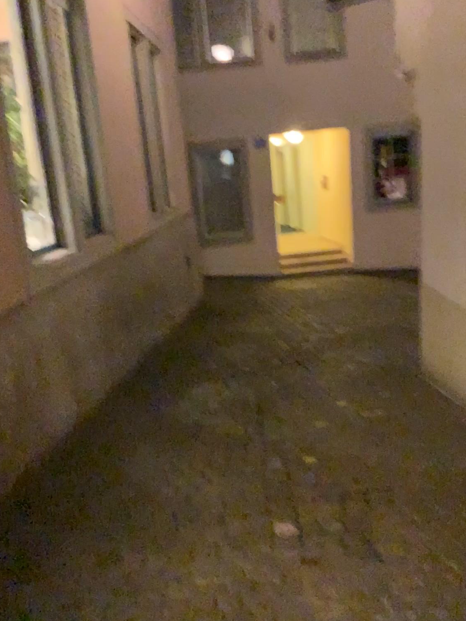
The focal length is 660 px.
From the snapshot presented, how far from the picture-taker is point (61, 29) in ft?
16.1

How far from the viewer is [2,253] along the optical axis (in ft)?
11.4

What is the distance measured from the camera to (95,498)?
3265 mm

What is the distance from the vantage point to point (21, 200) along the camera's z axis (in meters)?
4.01

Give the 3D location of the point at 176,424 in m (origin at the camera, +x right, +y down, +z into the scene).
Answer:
(-0.38, 0.78, 4.51)

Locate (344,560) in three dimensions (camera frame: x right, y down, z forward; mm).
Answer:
(422, 949, 2480)

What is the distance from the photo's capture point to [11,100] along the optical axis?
3960mm

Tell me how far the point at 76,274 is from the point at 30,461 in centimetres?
155

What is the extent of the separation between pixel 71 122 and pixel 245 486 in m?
3.07

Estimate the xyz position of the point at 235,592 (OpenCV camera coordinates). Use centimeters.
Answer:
(1, 100, 232)

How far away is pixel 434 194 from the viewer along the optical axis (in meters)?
4.54

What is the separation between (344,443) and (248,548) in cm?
135

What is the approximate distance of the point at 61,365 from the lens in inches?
164

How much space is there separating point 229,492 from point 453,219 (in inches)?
85.6

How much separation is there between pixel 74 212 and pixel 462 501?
339cm

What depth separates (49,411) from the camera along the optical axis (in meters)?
3.86

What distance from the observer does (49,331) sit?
4023 mm

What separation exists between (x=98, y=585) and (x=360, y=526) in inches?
42.6
